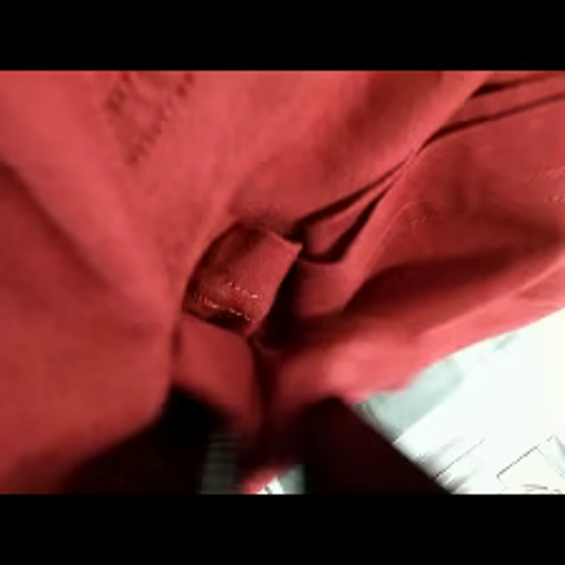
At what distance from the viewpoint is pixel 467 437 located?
341mm

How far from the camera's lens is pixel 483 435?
13.77 inches

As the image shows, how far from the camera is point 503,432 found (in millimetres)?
362

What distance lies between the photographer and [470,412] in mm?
318

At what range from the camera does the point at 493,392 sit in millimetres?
313

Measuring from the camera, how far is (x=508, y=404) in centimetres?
33.5

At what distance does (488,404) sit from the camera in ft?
1.055

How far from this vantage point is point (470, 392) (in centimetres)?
29.9

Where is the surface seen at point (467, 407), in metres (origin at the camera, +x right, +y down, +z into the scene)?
(0.105, 0.059, 0.311)

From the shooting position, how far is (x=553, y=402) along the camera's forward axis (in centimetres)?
36.5
